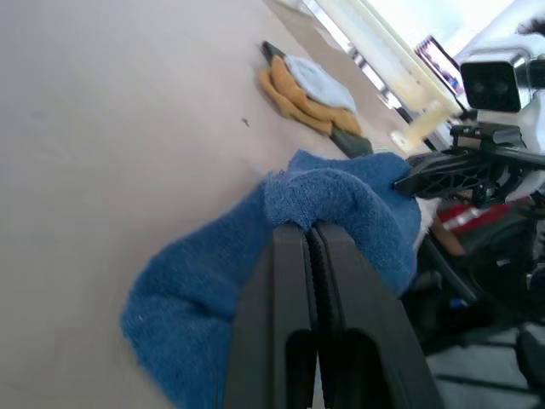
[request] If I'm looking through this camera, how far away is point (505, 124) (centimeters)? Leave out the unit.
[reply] 24.0
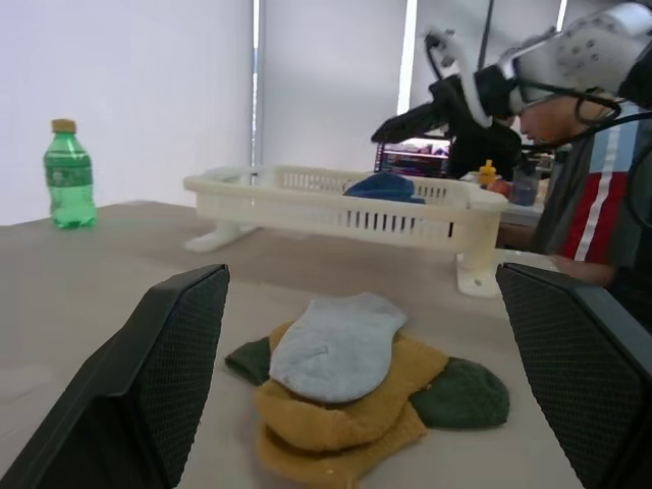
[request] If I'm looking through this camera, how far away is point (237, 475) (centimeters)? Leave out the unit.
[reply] 19.6
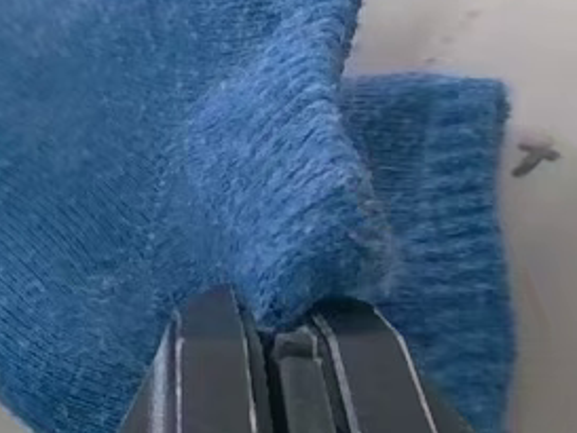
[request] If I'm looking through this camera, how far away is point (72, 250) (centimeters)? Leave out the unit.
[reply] 13.2
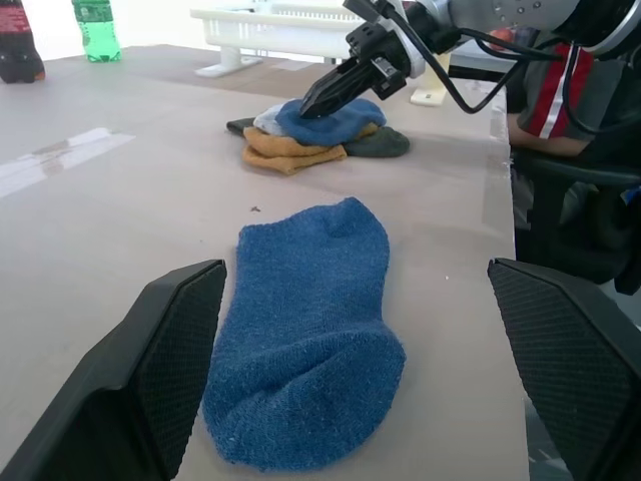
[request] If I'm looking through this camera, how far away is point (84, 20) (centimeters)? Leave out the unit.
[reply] 65.7
